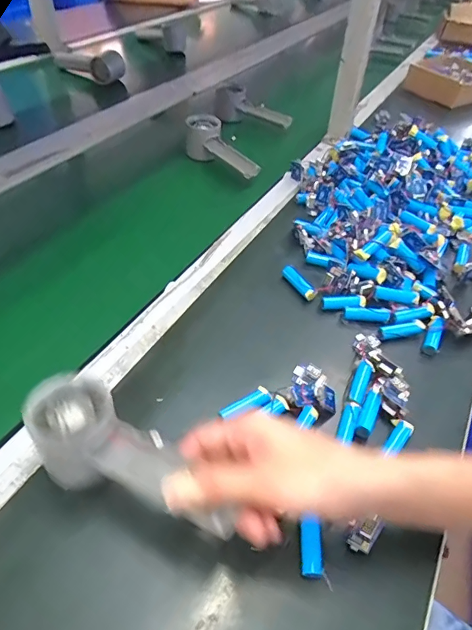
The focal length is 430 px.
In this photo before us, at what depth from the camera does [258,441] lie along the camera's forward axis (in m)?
0.281

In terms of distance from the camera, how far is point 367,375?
0.423 m

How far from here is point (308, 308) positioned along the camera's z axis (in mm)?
496

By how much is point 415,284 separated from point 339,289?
96 mm

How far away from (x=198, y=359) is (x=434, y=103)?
0.881 m

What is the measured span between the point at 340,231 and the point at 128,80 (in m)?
1.363

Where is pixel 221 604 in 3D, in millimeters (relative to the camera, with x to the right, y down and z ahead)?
(-10, 202, 299)

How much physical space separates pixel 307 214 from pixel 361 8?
12.12 inches

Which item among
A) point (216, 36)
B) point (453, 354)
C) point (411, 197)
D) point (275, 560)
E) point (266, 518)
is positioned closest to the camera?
point (266, 518)

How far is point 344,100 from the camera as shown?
72.7 cm

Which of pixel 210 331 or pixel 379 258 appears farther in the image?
pixel 379 258

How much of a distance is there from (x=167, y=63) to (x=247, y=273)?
0.802 m

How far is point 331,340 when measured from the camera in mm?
468

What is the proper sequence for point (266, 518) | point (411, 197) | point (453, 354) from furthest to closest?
1. point (411, 197)
2. point (453, 354)
3. point (266, 518)

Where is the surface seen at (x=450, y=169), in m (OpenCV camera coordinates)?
(0.338, -0.229, 0.677)

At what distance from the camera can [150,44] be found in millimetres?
1074

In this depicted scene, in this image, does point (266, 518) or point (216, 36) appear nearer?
point (266, 518)

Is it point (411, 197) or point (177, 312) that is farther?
point (411, 197)

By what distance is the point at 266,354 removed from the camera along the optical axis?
18.52 inches

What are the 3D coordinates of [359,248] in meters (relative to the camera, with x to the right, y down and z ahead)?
(0.150, -0.080, 0.521)

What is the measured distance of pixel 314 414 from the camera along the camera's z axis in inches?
15.33

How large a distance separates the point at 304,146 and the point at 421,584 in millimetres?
695

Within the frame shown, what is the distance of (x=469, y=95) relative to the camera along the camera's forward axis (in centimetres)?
93.4
